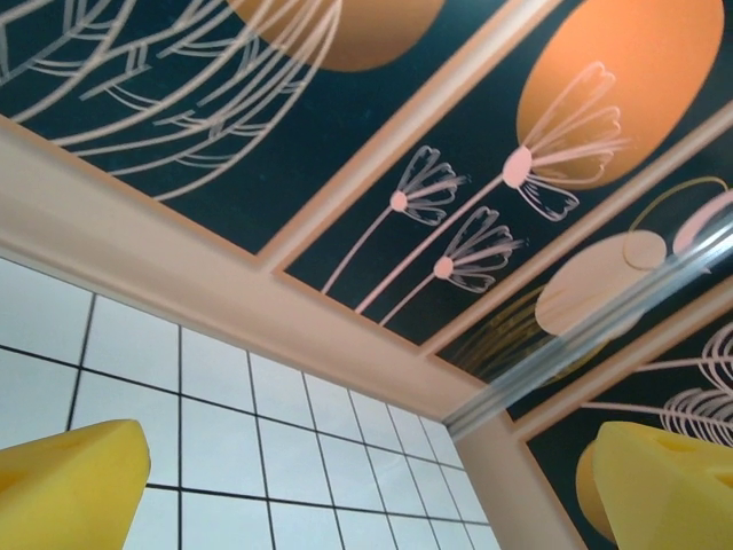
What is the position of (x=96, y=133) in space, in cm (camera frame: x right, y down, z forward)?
(-24.3, -13.1, 40.8)

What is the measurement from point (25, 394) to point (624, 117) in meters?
0.702

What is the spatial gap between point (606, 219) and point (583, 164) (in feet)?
0.434

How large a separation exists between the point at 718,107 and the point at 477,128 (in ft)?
1.188

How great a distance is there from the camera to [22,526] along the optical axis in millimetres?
61

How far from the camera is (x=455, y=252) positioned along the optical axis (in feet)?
2.117

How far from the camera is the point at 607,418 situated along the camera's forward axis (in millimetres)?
803

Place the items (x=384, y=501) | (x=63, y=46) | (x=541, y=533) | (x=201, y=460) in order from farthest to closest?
(x=541, y=533)
(x=384, y=501)
(x=201, y=460)
(x=63, y=46)

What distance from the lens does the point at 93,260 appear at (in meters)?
0.485

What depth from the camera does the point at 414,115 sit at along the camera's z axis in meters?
0.485

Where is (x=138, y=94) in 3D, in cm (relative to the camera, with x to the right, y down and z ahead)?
(-20.0, -16.2, 39.8)

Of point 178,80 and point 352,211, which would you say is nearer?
point 178,80

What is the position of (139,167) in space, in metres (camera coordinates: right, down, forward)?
(-0.220, -0.107, 0.439)

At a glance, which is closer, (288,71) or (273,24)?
(273,24)

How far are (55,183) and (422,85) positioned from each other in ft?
1.218

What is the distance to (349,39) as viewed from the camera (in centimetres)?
41.7

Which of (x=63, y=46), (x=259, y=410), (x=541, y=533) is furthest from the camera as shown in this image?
(x=541, y=533)

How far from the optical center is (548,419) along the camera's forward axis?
86.9 centimetres

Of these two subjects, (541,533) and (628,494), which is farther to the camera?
(541,533)

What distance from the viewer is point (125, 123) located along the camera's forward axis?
409mm

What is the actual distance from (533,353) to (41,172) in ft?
2.749

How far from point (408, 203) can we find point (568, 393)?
1.810 feet

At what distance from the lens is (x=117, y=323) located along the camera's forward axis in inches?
18.52
